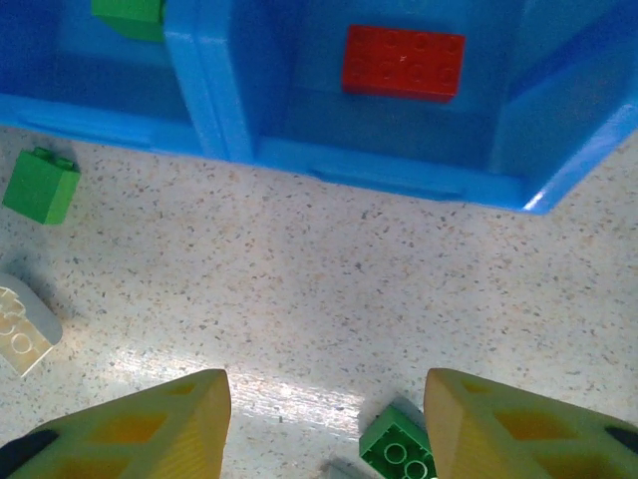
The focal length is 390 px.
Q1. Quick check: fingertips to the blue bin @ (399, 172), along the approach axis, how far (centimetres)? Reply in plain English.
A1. Along the gripper's pointing direction, the blue bin @ (399, 172) lies ahead of the fingertips by 11.3 cm.

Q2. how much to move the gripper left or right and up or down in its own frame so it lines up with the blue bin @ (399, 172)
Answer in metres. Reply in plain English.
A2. The sideways and vertical offset from the gripper's axis to the blue bin @ (399, 172) is 0.035 m right and 0.021 m up.

